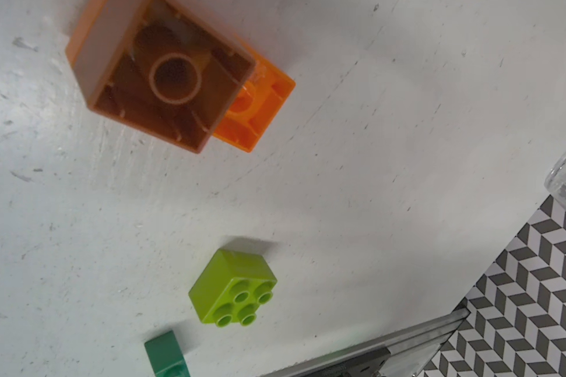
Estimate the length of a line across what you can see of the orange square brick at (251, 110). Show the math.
True size ~ 3.4 cm
Opposite edges: (235, 146), (273, 64)
Size in the image = sqrt((273 - 235)**2 + (146 - 64)**2) = 90 px
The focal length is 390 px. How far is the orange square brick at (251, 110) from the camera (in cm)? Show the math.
Depth = focal length * true size / size in the image = 390 * 3.4 / 90 = 14.7 cm
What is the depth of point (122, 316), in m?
0.195
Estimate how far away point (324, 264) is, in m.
0.286
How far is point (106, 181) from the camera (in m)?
0.146
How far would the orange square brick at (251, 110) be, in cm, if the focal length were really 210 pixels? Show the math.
Depth = focal length * true size / size in the image = 210 * 3.4 / 90 = 7.9 cm
